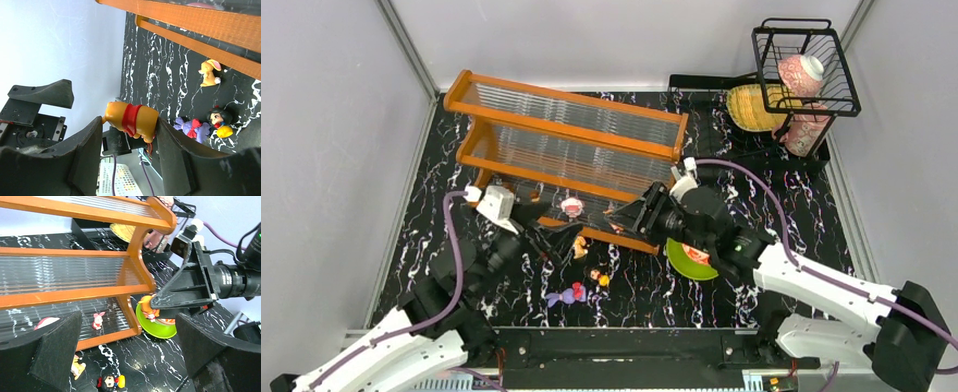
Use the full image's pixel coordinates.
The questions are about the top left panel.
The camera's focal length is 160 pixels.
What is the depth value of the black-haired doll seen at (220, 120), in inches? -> About 10.5 inches from the camera.
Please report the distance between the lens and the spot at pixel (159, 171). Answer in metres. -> Roughly 0.073 metres from the viewpoint.
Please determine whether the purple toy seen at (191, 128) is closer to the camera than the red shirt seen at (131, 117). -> no
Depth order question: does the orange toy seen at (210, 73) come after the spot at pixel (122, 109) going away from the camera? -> yes
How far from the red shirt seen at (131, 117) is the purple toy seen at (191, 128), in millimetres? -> Approximately 233 millimetres.
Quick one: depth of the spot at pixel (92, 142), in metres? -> It's 0.087 metres away.
